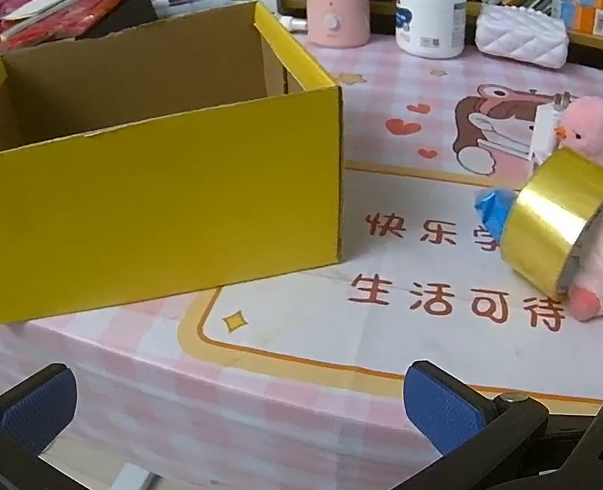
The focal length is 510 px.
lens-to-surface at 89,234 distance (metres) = 0.27
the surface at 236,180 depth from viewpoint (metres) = 0.27
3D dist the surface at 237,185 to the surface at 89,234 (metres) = 0.09
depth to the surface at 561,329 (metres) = 0.28
